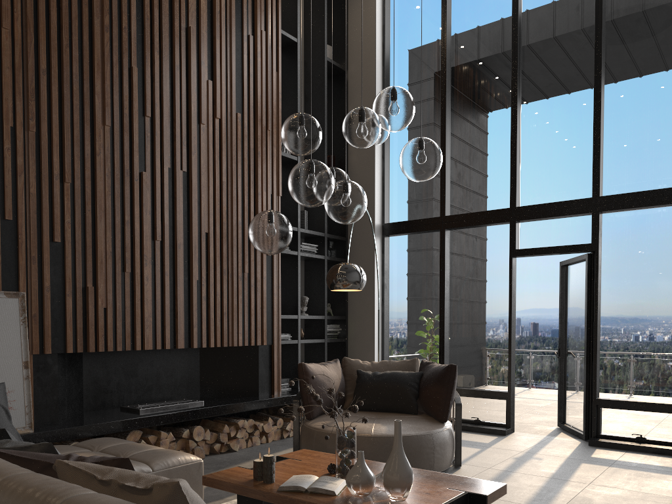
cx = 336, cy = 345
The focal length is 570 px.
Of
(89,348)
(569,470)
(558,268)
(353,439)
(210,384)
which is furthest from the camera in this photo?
(558,268)

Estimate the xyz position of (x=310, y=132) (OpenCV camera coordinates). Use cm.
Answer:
(-15, -120, 324)

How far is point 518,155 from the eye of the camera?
250 inches

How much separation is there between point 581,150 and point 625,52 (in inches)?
38.4

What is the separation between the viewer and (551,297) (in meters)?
23.2

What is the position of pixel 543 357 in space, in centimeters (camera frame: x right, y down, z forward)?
(392, 22, 1083)

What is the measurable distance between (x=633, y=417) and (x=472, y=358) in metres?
1.81

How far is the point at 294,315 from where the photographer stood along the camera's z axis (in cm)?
671

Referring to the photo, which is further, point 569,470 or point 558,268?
point 558,268

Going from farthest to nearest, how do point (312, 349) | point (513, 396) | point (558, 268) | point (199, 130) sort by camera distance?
point (558, 268) > point (312, 349) > point (513, 396) > point (199, 130)

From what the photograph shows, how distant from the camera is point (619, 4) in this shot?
5.74 metres

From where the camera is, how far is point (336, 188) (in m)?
3.08

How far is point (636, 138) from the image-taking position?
5686mm

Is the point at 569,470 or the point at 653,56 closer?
the point at 569,470

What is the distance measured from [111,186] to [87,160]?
0.26 m

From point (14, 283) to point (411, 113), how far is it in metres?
3.01

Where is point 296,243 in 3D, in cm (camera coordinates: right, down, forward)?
(-46, -119, 674)

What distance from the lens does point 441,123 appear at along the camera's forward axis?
683 centimetres

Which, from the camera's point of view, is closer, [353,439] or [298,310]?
[353,439]

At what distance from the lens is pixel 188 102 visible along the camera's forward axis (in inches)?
207

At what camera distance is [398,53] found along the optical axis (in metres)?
7.28

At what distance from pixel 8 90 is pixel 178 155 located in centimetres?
143

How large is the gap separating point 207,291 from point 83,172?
1495mm
